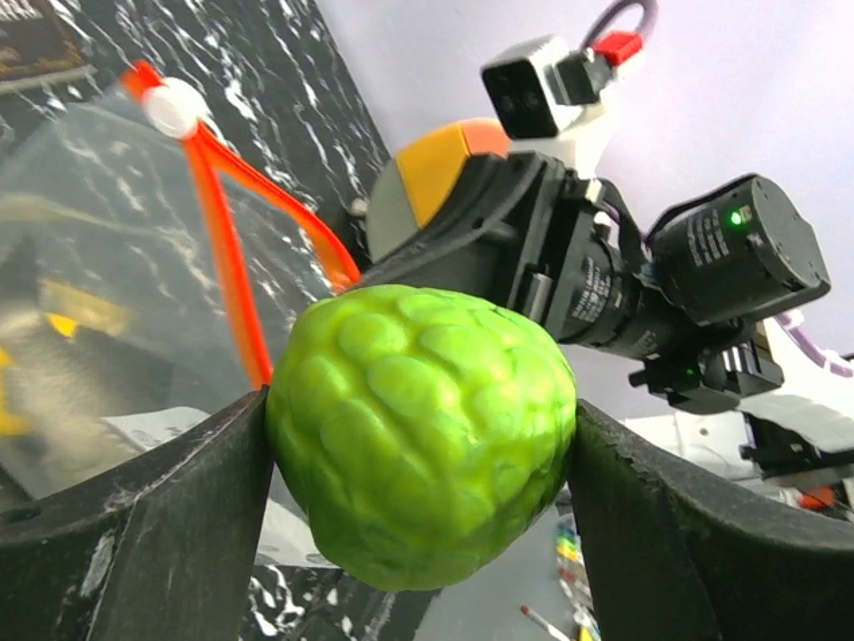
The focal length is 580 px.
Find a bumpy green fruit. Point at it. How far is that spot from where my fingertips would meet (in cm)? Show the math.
Where the fingertips would meet: at (418, 402), depth: about 14.9 cm
Bumpy green fruit: at (422, 400), depth: about 10.8 cm
Forward = object depth - fingertip depth = 10.8 - 14.9 = -4.1 cm
Right of the fingertips: about 0.1 cm
Down from the fingertips: about -0.5 cm
Distance = sqrt(forward^2 + right^2 + down^2) = sqrt((-4.1)^2 + 0.1^2 + (-0.5)^2) = 4.1 cm
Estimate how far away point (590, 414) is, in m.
0.124
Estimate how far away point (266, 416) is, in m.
0.133
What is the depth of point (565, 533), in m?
0.944
